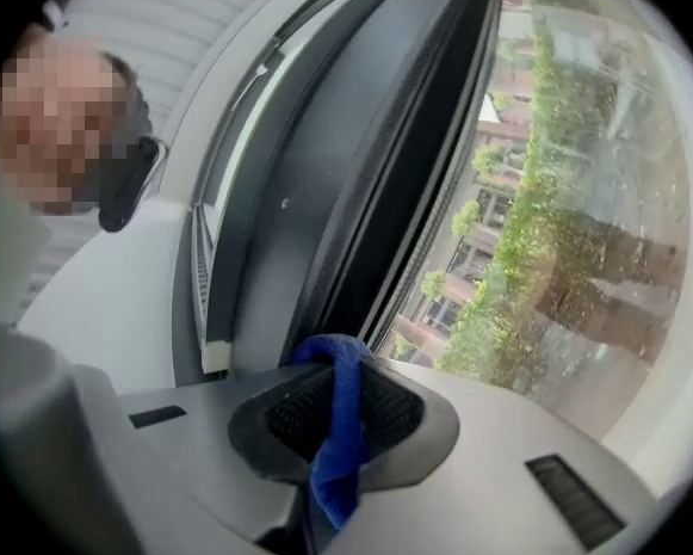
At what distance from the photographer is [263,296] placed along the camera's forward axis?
94 millimetres

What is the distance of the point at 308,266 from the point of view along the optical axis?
7.0 centimetres

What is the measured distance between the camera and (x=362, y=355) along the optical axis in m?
0.101

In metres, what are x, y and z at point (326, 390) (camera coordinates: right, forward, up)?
(-0.011, 0.092, -0.064)

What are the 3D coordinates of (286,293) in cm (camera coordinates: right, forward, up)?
(-2.7, 7.9, -0.7)

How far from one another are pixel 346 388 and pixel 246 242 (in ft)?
0.360

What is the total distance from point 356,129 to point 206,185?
0.785m

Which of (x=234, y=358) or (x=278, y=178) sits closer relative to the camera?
(x=278, y=178)

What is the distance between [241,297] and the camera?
0.116 metres

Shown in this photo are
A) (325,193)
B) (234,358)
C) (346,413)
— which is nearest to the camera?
(325,193)

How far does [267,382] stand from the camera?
0.070 metres

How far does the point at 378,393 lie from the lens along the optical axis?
3.32 inches

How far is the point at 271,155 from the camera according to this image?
93 millimetres

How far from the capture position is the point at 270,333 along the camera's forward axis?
0.289 feet

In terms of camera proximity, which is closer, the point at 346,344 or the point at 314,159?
the point at 314,159

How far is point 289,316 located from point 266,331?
2.5 centimetres

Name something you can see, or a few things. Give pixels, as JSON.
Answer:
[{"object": "glass", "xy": [565, 207]}]

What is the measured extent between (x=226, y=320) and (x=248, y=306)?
0.124 ft
